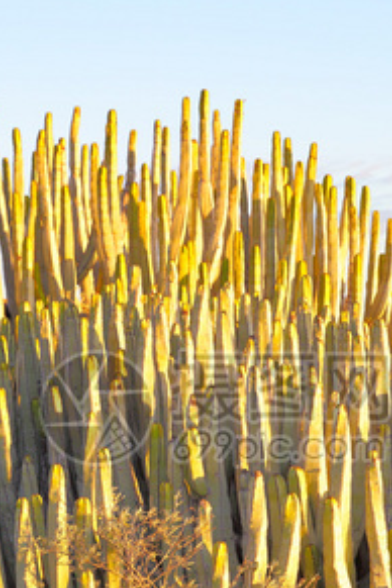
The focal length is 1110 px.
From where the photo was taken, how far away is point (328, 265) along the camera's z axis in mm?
8512

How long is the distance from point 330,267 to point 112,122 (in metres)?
2.10

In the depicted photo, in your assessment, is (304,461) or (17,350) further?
(17,350)

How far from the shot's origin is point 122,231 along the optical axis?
8.71 meters

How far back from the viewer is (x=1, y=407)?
5.32 meters

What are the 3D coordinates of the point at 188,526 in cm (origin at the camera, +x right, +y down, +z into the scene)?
(-3, 97, 456)

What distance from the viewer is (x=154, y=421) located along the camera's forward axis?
209 inches

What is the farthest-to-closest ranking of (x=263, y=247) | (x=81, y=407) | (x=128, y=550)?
(x=263, y=247) → (x=81, y=407) → (x=128, y=550)

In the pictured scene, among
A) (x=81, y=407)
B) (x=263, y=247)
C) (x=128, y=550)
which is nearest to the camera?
(x=128, y=550)

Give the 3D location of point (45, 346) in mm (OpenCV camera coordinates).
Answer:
(-790, 277, 5848)

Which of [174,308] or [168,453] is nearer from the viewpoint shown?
[168,453]

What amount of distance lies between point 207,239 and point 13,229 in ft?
5.04

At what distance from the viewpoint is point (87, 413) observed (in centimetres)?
535

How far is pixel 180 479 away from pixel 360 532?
0.84 m

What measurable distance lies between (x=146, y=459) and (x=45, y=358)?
111cm

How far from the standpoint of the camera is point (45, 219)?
337 inches

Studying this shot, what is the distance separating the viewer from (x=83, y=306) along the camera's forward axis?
736cm

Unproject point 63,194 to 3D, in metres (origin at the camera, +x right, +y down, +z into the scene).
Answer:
(-0.99, -0.73, 8.44)

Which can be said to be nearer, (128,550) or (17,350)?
(128,550)

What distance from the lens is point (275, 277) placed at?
8.45 m

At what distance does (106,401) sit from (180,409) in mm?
441

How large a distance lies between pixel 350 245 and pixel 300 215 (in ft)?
1.53

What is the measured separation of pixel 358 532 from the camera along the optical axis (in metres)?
4.82
